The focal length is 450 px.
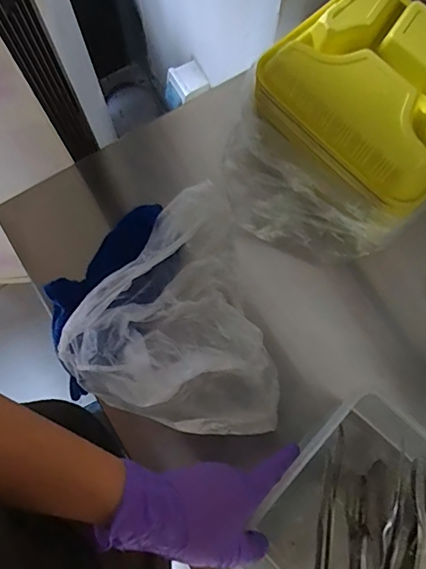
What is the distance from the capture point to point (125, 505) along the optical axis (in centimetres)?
30.4

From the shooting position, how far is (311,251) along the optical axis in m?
0.52

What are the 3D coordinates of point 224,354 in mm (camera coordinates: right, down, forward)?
(11, 67, 430)

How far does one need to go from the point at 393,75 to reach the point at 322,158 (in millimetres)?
106

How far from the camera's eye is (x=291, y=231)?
530 millimetres

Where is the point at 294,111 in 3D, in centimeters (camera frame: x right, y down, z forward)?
(8.6, -18.3, 47.7)

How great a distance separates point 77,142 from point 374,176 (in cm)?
57.9

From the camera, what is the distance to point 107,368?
41.1 centimetres

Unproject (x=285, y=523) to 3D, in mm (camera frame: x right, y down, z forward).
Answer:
(79, 260, 490)

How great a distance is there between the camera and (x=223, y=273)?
510 millimetres

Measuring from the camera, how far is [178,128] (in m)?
0.60

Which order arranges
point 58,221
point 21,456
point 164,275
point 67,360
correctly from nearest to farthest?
1. point 21,456
2. point 67,360
3. point 164,275
4. point 58,221

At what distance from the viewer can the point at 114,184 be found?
0.62 metres

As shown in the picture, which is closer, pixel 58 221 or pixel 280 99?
pixel 280 99

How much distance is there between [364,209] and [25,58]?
0.50 meters

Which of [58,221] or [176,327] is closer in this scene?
[176,327]

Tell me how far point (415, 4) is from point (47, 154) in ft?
1.85

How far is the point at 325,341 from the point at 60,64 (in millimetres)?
559

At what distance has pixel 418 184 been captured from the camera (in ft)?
1.44

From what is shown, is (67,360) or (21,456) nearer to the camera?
(21,456)

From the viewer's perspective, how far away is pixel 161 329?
458 mm

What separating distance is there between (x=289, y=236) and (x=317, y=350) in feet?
0.45

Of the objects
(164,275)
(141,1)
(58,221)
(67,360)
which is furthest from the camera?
(141,1)
